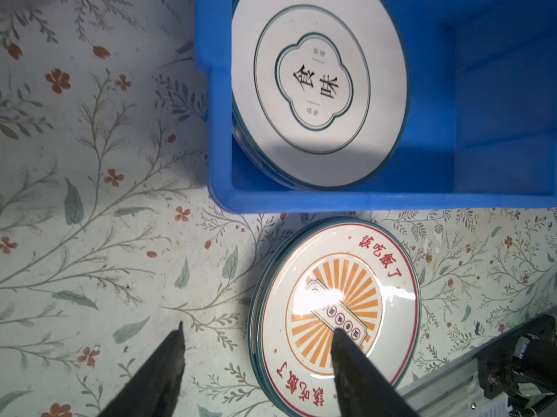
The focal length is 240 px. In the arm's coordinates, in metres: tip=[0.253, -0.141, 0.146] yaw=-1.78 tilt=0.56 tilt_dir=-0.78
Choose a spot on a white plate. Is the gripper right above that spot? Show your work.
White plate: pixel (344, 283)
Going straight down, the gripper lands at: (206, 265)
Offset right in the picture ≈ 0.149 m
Offset up in the picture ≈ -0.028 m
Picture right, in the arm's axes = (cos(yaw), sin(yaw)) = (cos(-1.78), sin(-1.78)) = (-0.208, -0.978)
Picture up, in the arm's axes = (-sin(yaw), cos(yaw)) = (0.978, -0.208)
Move = offset right × picture right + offset up × picture up = 0.149 × (-0.208, -0.978) + (-0.028) × (0.978, -0.208) = (-0.058, -0.140) m
Target = tip + move = (0.253, -0.141) + (-0.058, -0.140) = (0.195, -0.281) m
Distance to move = √((-0.058)² + (-0.140)²) = 0.152 m
Lined up (within 0.02 m)? 0.152 ≥ 0.02, so no
